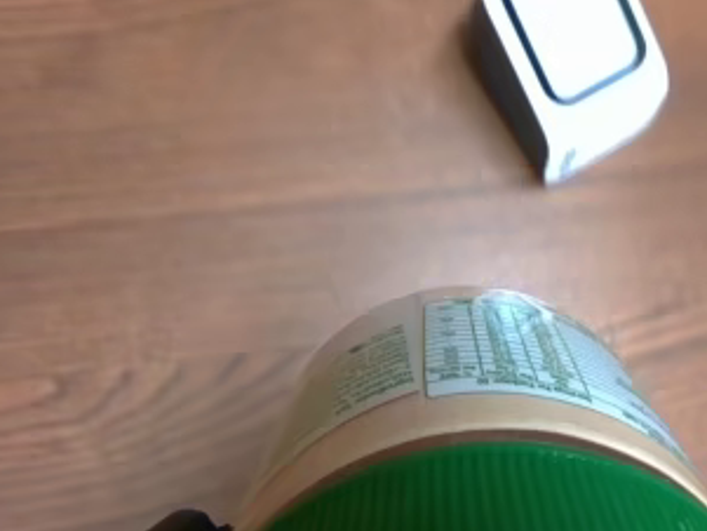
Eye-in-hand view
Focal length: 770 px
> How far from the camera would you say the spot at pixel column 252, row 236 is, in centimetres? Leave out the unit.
47.5
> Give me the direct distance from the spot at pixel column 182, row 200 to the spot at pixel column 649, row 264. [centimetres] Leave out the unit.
29.3
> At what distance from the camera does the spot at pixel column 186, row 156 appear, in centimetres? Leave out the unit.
48.6
